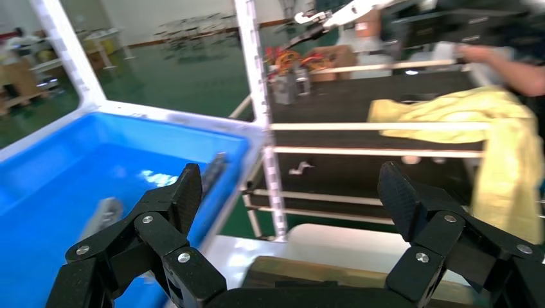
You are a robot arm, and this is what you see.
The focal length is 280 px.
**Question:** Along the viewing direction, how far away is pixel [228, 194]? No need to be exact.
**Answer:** That's 46 centimeters.

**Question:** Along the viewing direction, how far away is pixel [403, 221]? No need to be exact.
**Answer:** That's 13 centimeters.

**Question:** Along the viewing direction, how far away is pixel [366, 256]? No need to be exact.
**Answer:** That's 69 centimeters.

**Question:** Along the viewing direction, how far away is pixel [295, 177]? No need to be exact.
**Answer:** That's 148 centimeters.

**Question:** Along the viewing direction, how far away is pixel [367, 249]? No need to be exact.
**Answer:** That's 71 centimeters.

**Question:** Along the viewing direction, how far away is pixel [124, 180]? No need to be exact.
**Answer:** That's 55 centimeters.

